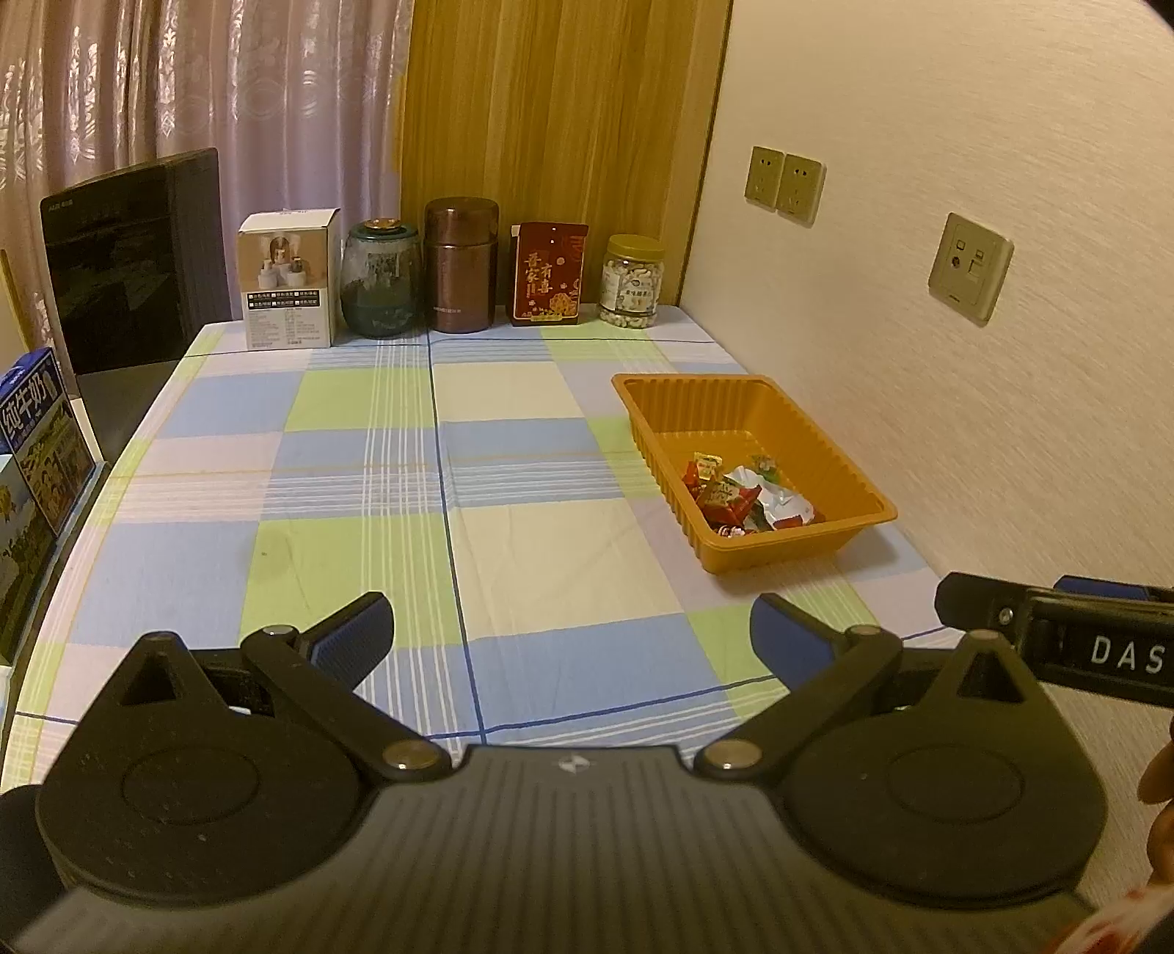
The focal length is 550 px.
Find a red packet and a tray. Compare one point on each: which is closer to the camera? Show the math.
Red packet: pixel (548, 274), depth ≈ 79.3 cm
Tray: pixel (814, 430), depth ≈ 55.5 cm
Depths: 55.5 < 79.3
Closer to the camera: tray
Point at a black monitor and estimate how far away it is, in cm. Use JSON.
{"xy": [132, 272], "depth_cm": 69.8}
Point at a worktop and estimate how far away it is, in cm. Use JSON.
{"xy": [513, 470], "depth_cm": 55.1}
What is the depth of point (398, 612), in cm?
39.5
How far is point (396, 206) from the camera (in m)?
0.75
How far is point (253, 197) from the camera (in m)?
1.30
